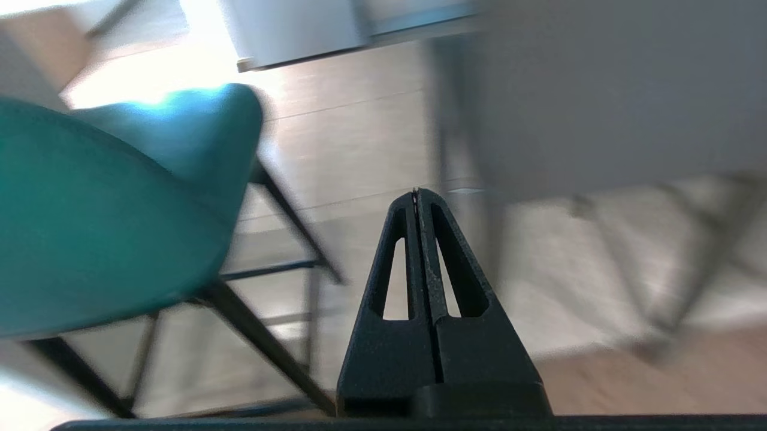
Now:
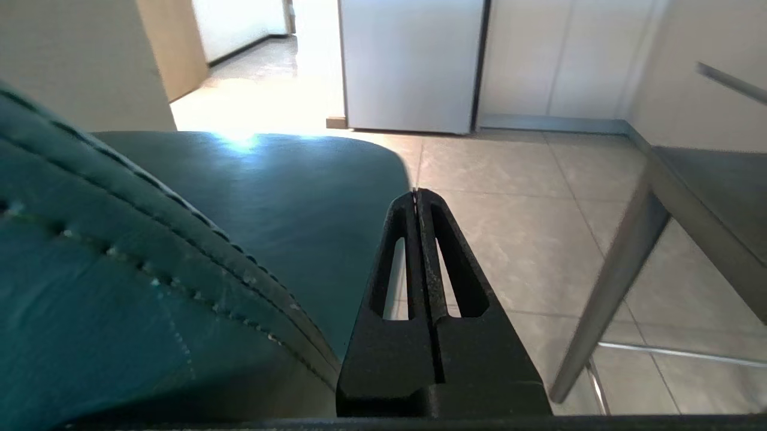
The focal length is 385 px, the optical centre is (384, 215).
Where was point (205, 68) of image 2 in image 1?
[85, 42]
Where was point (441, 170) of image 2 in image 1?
[341, 87]
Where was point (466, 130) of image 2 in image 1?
[358, 43]
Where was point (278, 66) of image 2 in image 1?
[165, 19]
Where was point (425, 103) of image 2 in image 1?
[313, 25]
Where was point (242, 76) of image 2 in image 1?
[131, 40]
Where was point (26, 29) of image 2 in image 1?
out of view
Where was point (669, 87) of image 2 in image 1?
out of view
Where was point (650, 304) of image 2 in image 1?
hidden
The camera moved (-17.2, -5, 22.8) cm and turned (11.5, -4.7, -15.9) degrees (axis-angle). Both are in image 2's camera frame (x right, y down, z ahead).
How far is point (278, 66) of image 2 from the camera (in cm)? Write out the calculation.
Match in image 1: (165, 19)
Lens distortion: small
Corrected for the turn = (165, 19) rotated by (-11.5, 4.7, 15.9) degrees = (265, 72)
Parallax in x = 265 − 278 = -13 px
Pixels from centre = 265 − 384 = -119 px
Depth = (focal length × move right − pixels from centre × move ahead) / parallax = (385 × (-17.2) − (-119) × 22.8) / (-13) = (-6622 − (-2713.2)) / (-13) = -3908.8 / (-13) = 300.7 cm
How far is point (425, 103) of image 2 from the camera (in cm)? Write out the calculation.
Match in image 1: (313, 25)
Lens distortion: small
Corrected for the turn = (313, 25) rotated by (-11.5, 4.7, 15.9) degrees = (389, 107)
Parallax in x = 389 − 425 = -36 px
Pixels from centre = 389 − 384 = 5 px
Depth = (focal length × move right − pixels from centre × move ahead) / parallax = (385 × (-17.2) − 5 × 22.8) / (-36) = (-6622 − 114) / (-36) = -6736 / (-36) = 187.1 cm
